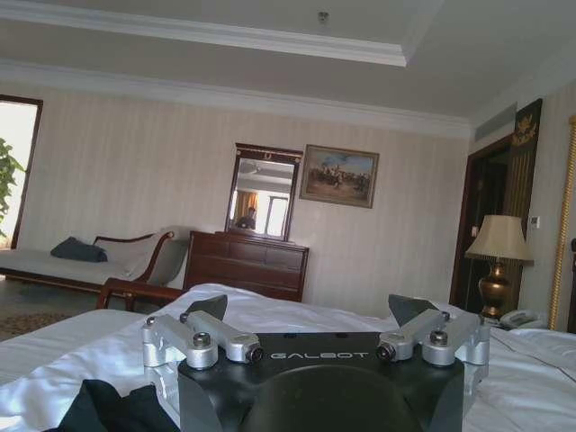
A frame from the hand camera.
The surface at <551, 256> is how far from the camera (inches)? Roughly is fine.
90
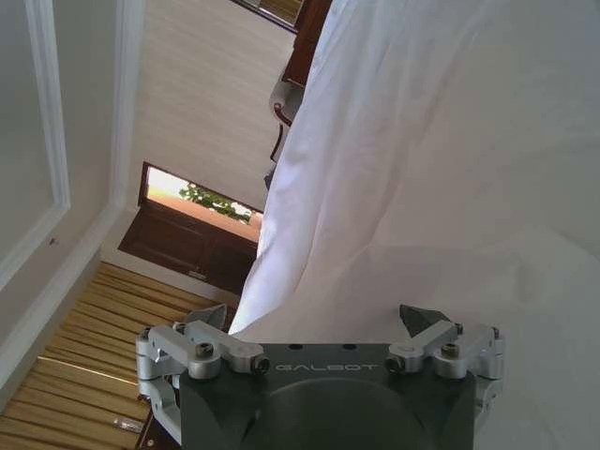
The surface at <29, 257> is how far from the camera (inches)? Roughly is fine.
140
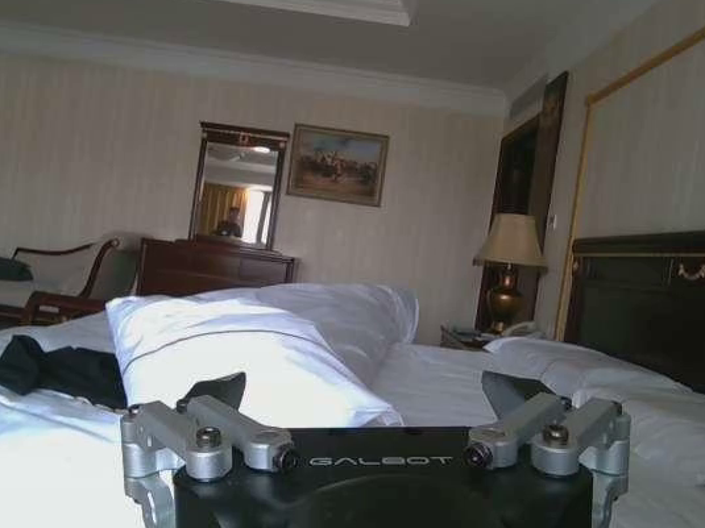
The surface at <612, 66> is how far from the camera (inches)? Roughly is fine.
105
